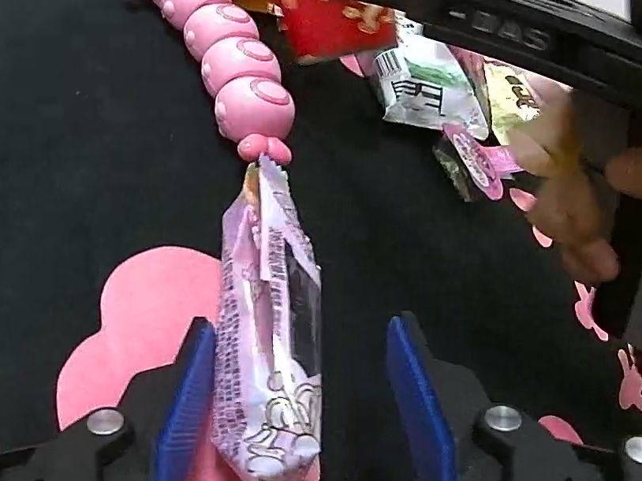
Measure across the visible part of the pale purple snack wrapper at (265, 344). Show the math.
Real size ≈ 2.5 cm
Edge pixels: (217, 343), (319, 346)
Size in pixels = sqrt((319 - 217)^2 + (346 - 343)^2) = 102 px
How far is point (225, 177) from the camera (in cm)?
17.3
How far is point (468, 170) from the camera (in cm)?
24.3
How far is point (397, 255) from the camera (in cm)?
19.8
